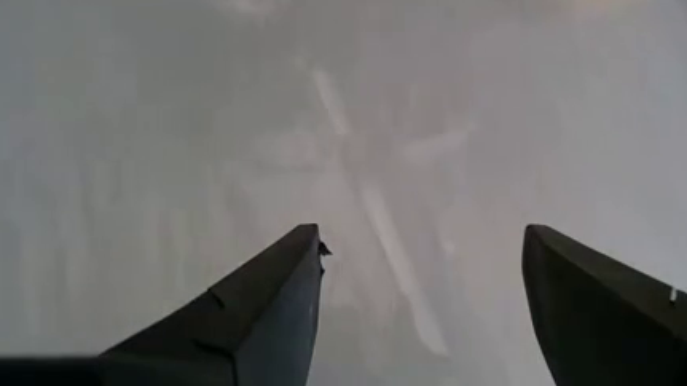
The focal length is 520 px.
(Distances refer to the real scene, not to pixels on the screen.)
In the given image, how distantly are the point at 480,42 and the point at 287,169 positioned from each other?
3.99 inches

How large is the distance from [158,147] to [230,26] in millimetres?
60

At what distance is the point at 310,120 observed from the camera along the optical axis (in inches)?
8.08

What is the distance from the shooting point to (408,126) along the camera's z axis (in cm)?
20.7

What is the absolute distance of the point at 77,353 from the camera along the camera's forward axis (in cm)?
17.6

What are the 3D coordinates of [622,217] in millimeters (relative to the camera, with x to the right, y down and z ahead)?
(111, 10, 201)

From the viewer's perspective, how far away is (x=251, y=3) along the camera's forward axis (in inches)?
8.64

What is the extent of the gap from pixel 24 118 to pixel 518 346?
20.1 centimetres

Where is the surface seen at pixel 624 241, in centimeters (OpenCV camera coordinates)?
(10.9, 1.9, 19.8)

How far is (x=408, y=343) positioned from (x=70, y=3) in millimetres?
191

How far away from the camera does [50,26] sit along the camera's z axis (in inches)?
8.32

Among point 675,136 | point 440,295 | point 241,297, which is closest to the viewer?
point 241,297

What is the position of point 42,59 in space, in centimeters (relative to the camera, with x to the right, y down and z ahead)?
(-11.9, -5.3, 20.6)

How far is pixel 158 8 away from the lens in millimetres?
216

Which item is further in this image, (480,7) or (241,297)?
(480,7)

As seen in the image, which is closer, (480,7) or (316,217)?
(316,217)

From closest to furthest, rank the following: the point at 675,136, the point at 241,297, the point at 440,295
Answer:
the point at 241,297 → the point at 440,295 → the point at 675,136

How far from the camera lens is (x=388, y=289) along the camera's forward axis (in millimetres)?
188

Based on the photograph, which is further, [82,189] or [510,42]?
[510,42]

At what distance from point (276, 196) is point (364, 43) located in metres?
0.076

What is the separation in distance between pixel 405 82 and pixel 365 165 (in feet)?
0.134

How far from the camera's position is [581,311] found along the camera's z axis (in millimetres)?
81

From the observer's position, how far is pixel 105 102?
0.665 feet
